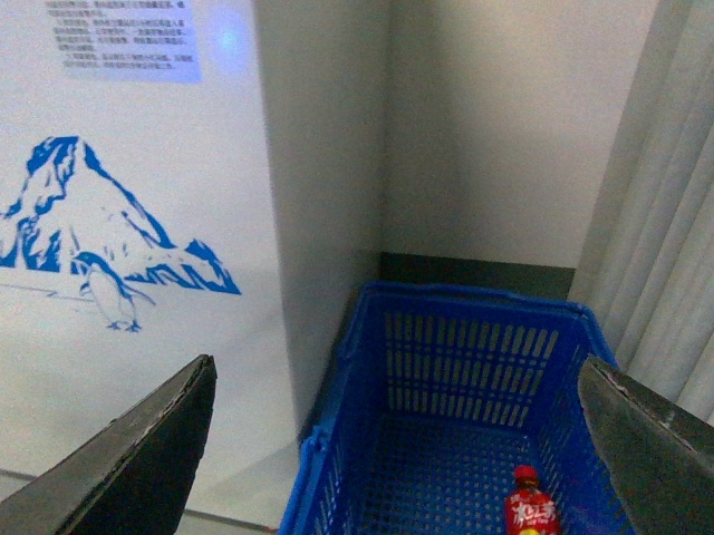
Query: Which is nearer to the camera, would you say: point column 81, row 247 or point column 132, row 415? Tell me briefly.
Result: That would be point column 132, row 415.
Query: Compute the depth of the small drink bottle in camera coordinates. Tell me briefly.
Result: Roughly 58.5 cm.
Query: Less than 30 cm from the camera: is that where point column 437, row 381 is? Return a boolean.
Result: false
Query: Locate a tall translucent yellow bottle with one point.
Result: I can't answer that: there isn't a tall translucent yellow bottle in the photo.
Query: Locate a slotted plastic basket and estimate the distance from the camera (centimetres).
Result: column 469, row 357, 68.9 cm
